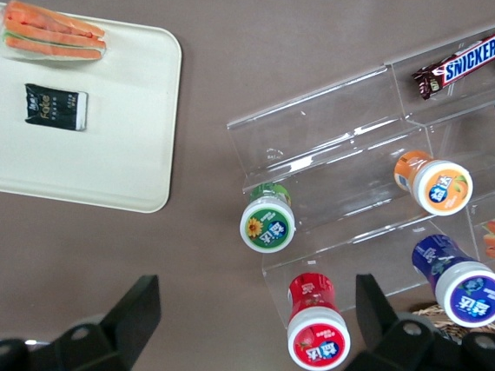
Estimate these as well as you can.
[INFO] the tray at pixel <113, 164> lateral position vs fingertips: left 24.4 cm
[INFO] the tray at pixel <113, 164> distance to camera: 49.9 cm
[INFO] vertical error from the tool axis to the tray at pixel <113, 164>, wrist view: up 0.6 cm
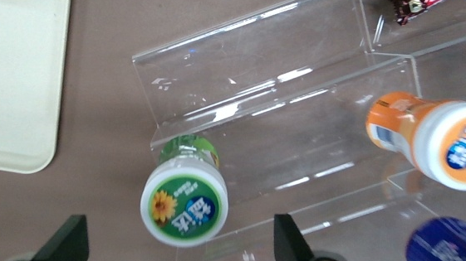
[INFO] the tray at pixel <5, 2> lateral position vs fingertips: left 20.6 cm
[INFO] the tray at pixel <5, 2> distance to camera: 34.2 cm
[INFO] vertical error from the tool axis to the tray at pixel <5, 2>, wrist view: up 14.3 cm
